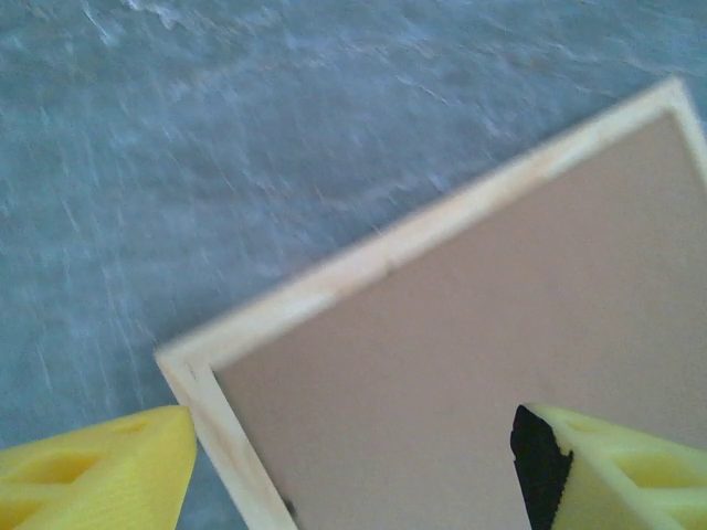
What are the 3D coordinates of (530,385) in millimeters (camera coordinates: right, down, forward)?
(98, 64, 231)

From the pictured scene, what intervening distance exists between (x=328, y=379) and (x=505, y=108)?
0.581 ft

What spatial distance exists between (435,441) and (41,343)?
17.2 cm

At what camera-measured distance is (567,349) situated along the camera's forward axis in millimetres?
242

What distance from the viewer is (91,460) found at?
0.231 ft

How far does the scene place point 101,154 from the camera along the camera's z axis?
0.559 feet

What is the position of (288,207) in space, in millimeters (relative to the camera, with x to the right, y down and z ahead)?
(-27, -26, 195)

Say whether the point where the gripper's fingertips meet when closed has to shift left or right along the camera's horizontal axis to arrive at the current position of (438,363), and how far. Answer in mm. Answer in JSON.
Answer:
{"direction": "right", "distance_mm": 43}

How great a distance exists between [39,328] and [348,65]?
6.87 inches

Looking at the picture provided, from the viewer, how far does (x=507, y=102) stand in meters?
0.24

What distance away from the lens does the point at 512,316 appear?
0.759 feet

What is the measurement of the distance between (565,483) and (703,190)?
0.32 meters

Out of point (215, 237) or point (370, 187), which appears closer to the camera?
point (215, 237)

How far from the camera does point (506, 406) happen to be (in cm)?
22.5

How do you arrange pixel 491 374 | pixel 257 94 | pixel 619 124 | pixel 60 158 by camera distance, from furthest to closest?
pixel 619 124
pixel 491 374
pixel 257 94
pixel 60 158

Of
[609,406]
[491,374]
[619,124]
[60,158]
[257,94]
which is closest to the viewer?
[60,158]

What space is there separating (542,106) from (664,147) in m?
0.10

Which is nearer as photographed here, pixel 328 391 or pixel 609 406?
pixel 328 391

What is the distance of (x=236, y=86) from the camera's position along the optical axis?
0.19m

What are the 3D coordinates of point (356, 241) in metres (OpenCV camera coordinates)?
(0.004, -0.012, 0.205)

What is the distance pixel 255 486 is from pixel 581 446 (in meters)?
0.15

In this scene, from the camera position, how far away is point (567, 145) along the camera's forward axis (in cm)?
25.7

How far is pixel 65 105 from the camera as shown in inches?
6.60

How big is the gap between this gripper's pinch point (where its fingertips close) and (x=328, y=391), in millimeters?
102

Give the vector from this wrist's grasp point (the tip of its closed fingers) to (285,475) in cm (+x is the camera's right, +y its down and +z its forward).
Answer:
(-2.8, 5.4, 8.9)

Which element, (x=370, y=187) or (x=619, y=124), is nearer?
(x=370, y=187)

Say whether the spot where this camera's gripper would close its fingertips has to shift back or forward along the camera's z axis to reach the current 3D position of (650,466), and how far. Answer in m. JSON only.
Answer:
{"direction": "back", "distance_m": 0.024}
